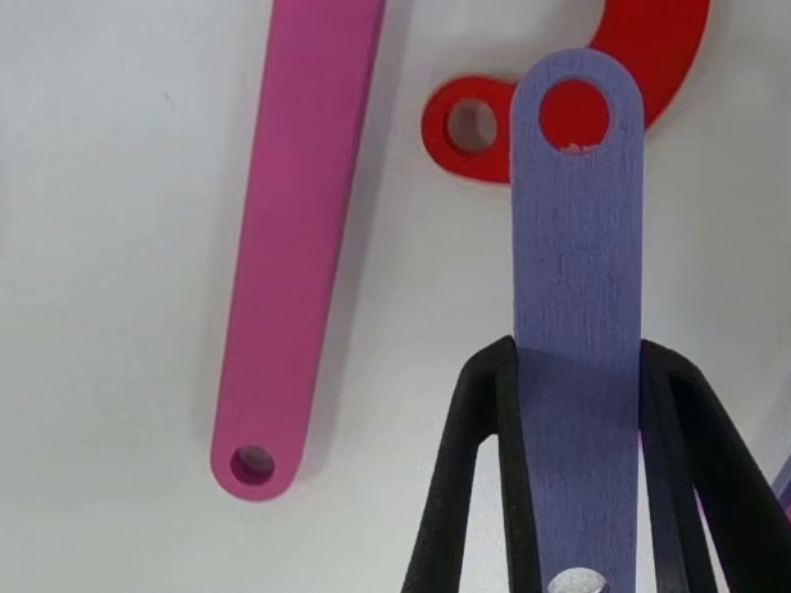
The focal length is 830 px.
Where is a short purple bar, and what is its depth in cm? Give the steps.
Location: (578, 283)
Opposite edges: (514, 345), (640, 345)
Size in pixels = 640 − 514 = 126 px
Real size ≈ 1.8 cm
Depth = focal length × real size / size in pixels = 830 × 1.8 / 126 = 11.9 cm
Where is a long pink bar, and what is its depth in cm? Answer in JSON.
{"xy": [299, 218], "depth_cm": 15.4}
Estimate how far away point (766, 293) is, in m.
0.17
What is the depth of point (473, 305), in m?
0.17
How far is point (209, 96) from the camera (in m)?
0.15
